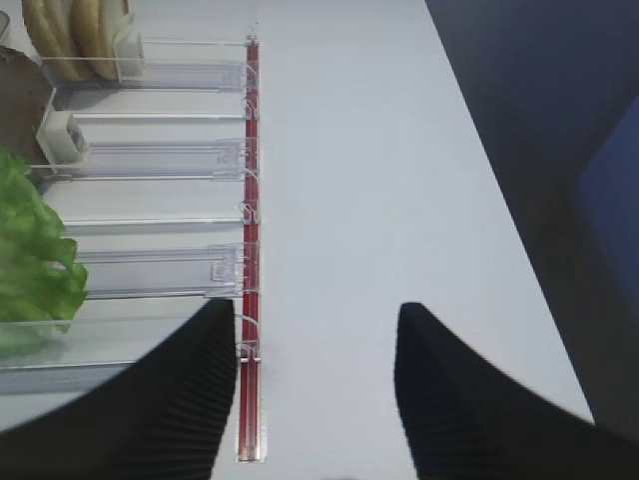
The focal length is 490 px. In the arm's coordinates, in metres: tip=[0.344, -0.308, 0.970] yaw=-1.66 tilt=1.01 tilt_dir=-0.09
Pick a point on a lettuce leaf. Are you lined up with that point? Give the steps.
Lettuce leaf: at (43, 282)
Where the gripper would land if it went straight down: (318, 464)
Offset right in the image ≈ -0.145 m
Offset up in the image ≈ 0.077 m
Image right, in the arm's axes = (cos(yaw), sin(yaw)) = (cos(-1.66), sin(-1.66)) = (-0.089, -0.996)
Image up, in the arm's axes = (-sin(yaw), cos(yaw)) = (0.996, -0.089)
Move = offset right · image right + offset up · image up = -0.145 · (-0.089, -0.996) + 0.077 · (0.996, -0.089) = (0.090, 0.138) m
Target = tip + move = (0.344, -0.308) + (0.090, 0.138) = (0.434, -0.170) m
Distance to move = √(0.090² + 0.138²) = 0.165 m
Lined up (within 0.02 m)? 0.165 ≥ 0.02, so no
